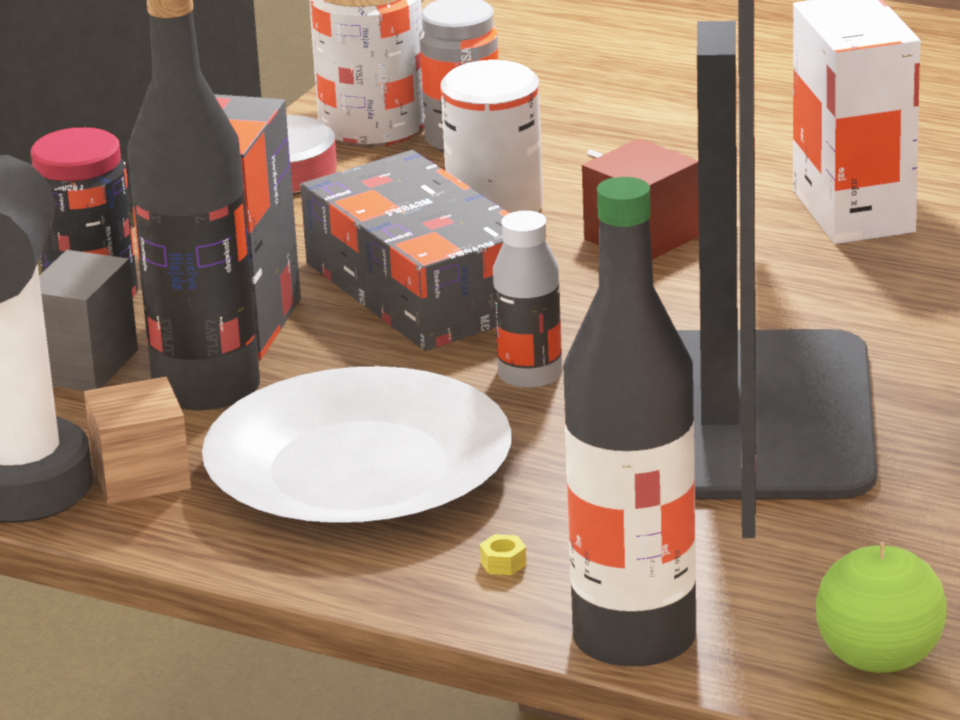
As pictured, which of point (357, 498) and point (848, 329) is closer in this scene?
point (357, 498)

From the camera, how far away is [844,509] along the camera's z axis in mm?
2114

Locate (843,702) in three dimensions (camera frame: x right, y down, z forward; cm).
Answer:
(21.4, 20.2, 192.3)

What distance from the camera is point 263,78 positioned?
16.112 ft

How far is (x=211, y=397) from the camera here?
2.26 m

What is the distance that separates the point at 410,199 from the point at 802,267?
295mm

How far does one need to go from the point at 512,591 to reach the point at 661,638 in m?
0.12

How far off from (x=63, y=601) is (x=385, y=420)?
1494 mm

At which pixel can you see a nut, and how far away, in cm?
[503,554], 205.8 cm

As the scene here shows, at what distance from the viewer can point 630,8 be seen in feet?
9.40

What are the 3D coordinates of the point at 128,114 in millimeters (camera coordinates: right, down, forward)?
(-478, -334, 4441)

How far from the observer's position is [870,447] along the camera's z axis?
7.093 feet

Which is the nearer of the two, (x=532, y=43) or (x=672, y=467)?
(x=672, y=467)

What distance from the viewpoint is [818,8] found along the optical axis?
244.3cm

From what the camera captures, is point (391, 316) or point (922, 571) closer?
point (922, 571)

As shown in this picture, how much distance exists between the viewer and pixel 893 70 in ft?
7.84

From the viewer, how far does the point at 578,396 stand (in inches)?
74.52

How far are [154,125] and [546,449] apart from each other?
0.34m
